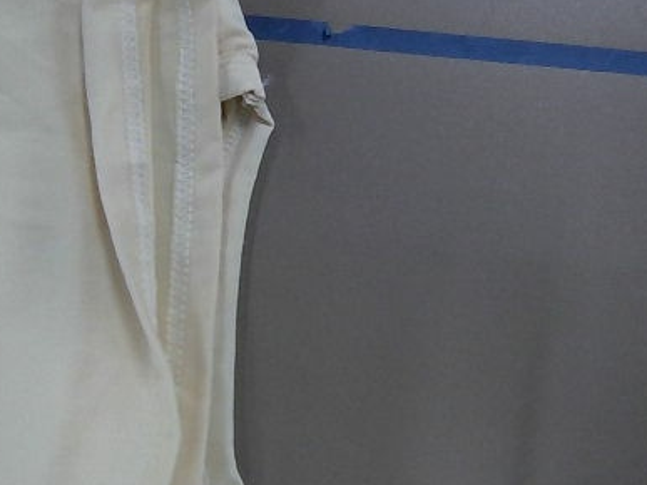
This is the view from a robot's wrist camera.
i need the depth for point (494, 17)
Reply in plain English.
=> The distance between the camera and point (494, 17) comes out to 30.5 cm.
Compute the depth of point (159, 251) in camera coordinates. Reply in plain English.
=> The z-distance from the camera to point (159, 251) is 30.4 cm.
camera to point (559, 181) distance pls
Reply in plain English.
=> Seen from the camera, point (559, 181) lies at a depth of 29.5 cm.
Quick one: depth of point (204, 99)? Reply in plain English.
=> The distance from the camera to point (204, 99) is 30.4 cm.
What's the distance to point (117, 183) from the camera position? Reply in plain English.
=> By my estimate, point (117, 183) is 29.8 cm from the camera.
